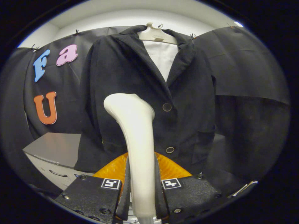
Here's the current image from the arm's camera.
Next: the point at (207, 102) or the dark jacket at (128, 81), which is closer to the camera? dark jacket at (128, 81)
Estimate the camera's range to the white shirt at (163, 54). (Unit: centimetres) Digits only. 23.6
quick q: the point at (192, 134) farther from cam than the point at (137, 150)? yep
